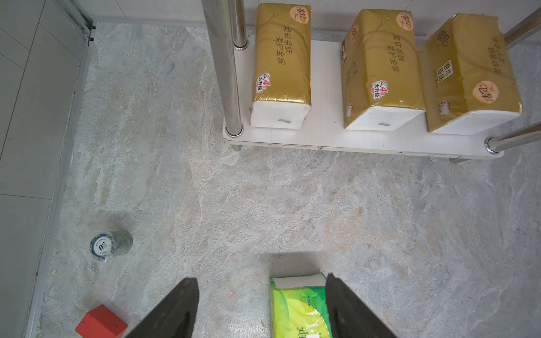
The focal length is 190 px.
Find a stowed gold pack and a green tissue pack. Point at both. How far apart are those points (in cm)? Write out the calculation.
Stowed gold pack: at (282, 99), depth ≈ 24.6 cm
Green tissue pack: at (299, 315), depth ≈ 26.5 cm
Difference across the image ≈ 27.7 cm
Depth difference = 26.5 - 24.6 = 1.9 cm
Distance = √(difference across the image² + depth difference²) = √(27.7² + 1.9²) = 27.8 cm
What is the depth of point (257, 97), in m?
0.247
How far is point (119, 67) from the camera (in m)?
0.392
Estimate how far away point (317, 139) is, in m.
0.316
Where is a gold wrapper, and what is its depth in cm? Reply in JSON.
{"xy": [380, 68], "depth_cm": 26.1}
